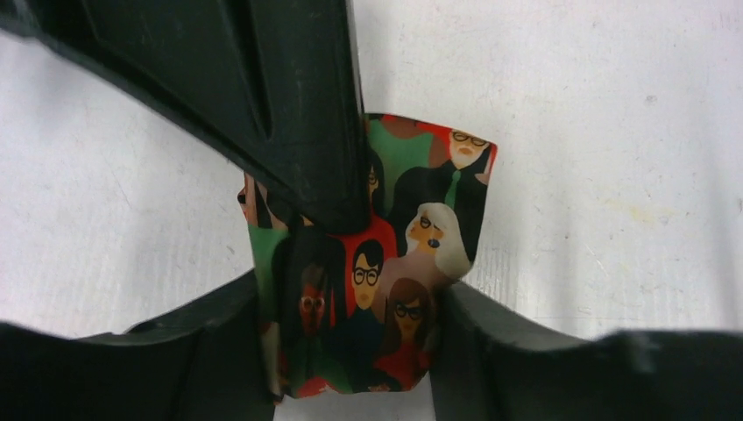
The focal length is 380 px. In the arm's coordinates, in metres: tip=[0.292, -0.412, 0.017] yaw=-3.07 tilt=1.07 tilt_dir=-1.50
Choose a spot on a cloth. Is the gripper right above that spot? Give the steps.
Cloth: at (349, 287)
Going straight down, the gripper lands at: (356, 258)
Error right in the image ≈ 0.000 m
Error up in the image ≈ -0.010 m
Image right, in the arm's axes = (cos(yaw), sin(yaw)) = (cos(-3.07), sin(-3.07)) = (-0.997, -0.072)
Image up, in the arm's axes = (-sin(yaw), cos(yaw)) = (0.072, -0.997)
Move = error right · image right + error up · image up = 0.000 · (-0.997, -0.072) + (-0.010) · (0.072, -0.997) = (-0.001, 0.010) m
Target = tip + move = (0.292, -0.412) + (-0.001, 0.010) = (0.291, -0.402) m
Length of the move = √((-0.001)² + 0.010²) = 0.010 m
Lined up (within 0.02 m)? 0.010 < 0.02, so yes
